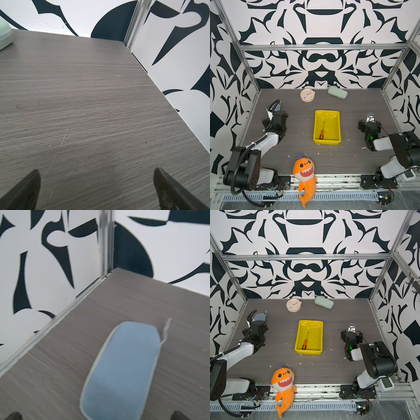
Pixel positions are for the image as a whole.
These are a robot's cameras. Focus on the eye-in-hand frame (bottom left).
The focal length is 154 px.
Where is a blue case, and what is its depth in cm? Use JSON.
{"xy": [121, 379], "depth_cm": 20.7}
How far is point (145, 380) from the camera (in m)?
0.21
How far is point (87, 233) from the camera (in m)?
0.41
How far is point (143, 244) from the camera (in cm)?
41.2
